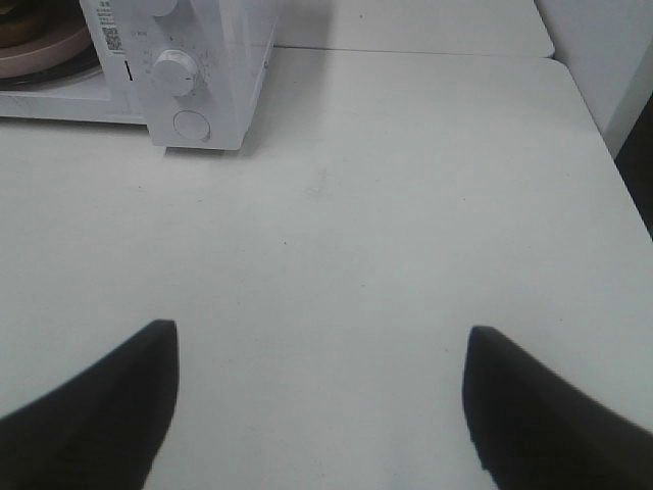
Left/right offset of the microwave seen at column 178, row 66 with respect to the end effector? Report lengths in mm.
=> left: 120
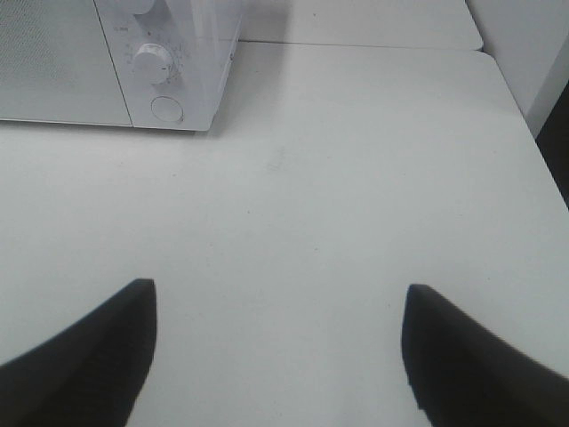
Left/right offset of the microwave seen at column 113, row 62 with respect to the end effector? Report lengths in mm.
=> left: 170
